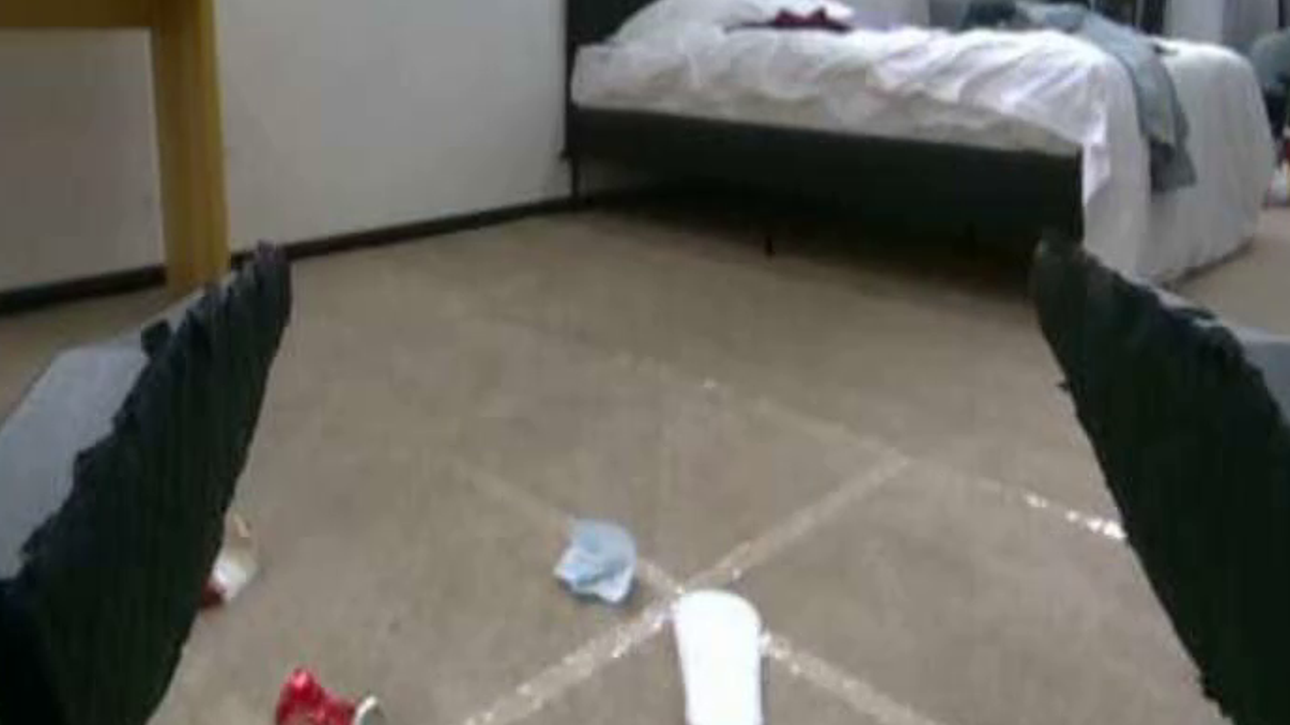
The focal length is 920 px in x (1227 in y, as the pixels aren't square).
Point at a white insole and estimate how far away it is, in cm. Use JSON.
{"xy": [714, 622], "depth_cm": 118.0}
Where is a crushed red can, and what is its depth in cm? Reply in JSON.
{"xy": [312, 720], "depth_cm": 96.3}
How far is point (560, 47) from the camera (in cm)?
367.0
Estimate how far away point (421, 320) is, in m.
2.408
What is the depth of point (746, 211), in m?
3.783
